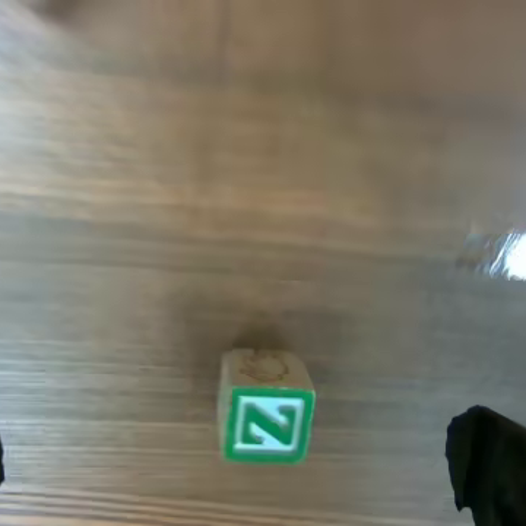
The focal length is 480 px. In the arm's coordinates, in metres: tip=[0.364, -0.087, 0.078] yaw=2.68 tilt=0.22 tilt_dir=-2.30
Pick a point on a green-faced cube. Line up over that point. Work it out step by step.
Green-faced cube: pixel (266, 387)
Going straight down, the gripper lands at: (217, 296)
Offset right in the picture ≈ 0.016 m
Offset up in the picture ≈ -0.023 m
Picture right, in the arm's axes = (cos(yaw), sin(yaw)) = (cos(2.68), sin(2.68)) = (-0.895, 0.445)
Picture up, in the arm's axes = (-sin(yaw), cos(yaw)) = (-0.445, -0.895)
Move = offset right × picture right + offset up × picture up = 0.016 × (-0.895, 0.445) + (-0.023) × (-0.445, -0.895) = (-0.004, 0.028) m
Target = tip + move = (0.364, -0.087) + (-0.004, 0.028) = (0.360, -0.059) m
Distance to move = √((-0.004)² + 0.028²) = 0.028 m
Lined up to begin with (within 0.02 m)? 0.028 ≥ 0.02, so no
